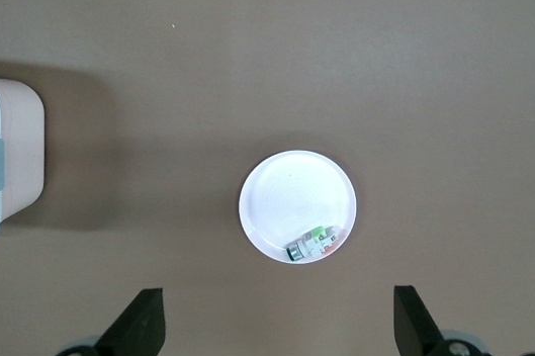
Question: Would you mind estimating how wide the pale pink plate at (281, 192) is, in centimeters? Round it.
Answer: 19cm

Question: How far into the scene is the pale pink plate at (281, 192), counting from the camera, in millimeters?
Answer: 627mm

